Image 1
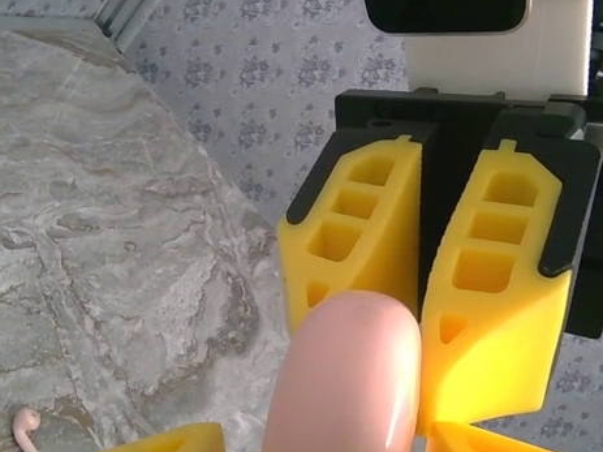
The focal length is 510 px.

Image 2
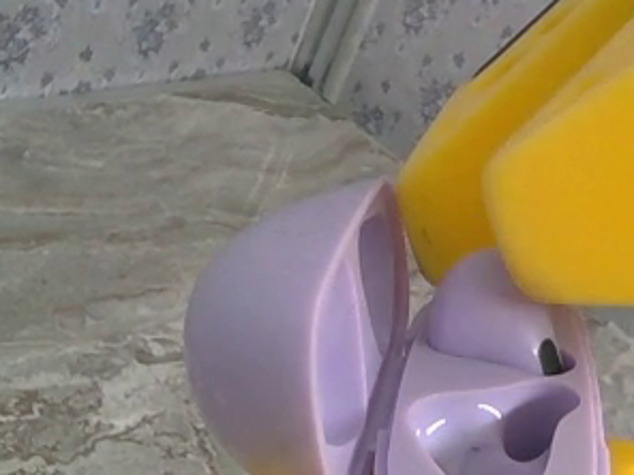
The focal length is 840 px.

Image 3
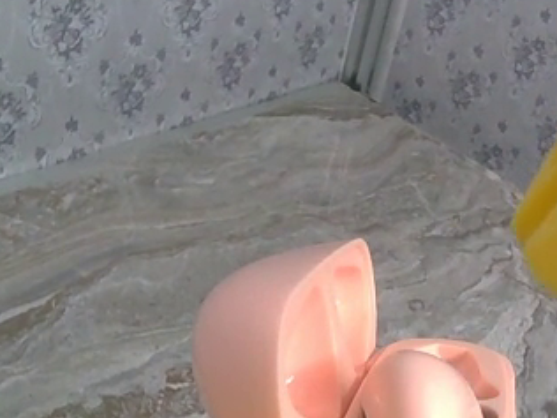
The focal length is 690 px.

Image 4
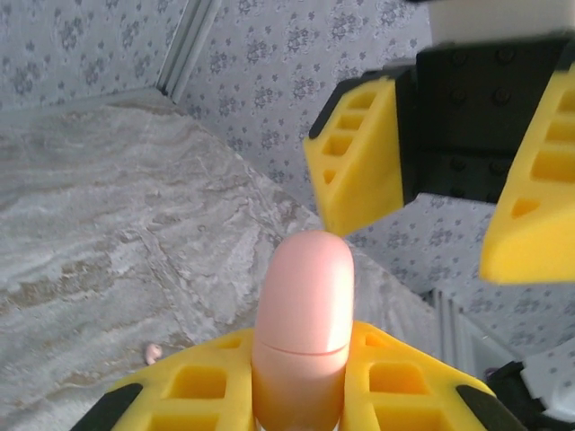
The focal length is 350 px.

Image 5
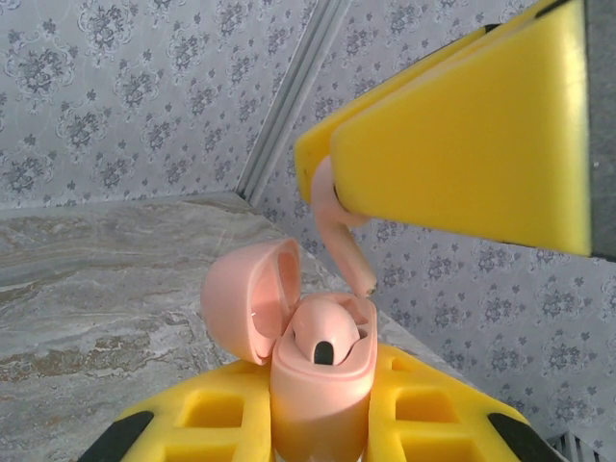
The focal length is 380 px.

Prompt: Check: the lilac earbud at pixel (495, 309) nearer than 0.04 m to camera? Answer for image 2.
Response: no

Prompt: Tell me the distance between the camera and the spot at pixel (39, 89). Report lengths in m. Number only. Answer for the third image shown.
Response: 0.560

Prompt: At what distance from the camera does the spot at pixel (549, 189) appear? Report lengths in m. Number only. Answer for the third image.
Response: 0.193

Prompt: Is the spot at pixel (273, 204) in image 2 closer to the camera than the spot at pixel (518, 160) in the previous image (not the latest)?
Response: no

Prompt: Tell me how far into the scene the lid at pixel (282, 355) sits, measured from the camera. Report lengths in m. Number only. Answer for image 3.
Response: 0.069

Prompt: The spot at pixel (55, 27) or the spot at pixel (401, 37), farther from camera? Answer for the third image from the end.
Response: spot at pixel (401, 37)

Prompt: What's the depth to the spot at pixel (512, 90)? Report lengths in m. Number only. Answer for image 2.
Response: 0.107

